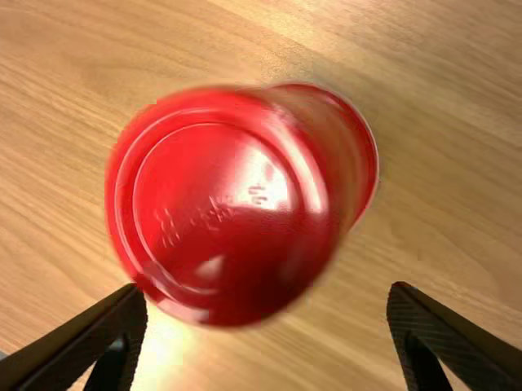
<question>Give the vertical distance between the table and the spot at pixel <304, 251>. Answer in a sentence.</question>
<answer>It's 0.111 m up.</answer>
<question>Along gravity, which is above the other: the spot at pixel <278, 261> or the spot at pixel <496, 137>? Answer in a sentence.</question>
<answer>The spot at pixel <278, 261> is higher.</answer>
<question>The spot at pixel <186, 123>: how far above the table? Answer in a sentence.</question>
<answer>Its height is 0.113 m.</answer>
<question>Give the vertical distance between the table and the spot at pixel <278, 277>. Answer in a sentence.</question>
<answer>It's 0.112 m up.</answer>
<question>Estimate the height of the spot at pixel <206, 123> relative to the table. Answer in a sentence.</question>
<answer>Its height is 0.113 m.</answer>
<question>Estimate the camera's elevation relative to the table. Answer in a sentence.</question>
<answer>It's 0.186 m up.</answer>
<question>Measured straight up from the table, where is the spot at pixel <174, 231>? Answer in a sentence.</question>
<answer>It's 0.112 m up.</answer>
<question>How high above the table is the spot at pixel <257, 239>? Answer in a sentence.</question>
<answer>Its height is 0.111 m.</answer>
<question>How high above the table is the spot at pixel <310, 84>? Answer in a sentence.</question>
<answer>Its height is 0.000 m.</answer>
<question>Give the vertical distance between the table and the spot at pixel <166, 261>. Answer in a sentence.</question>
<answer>It's 0.115 m up.</answer>
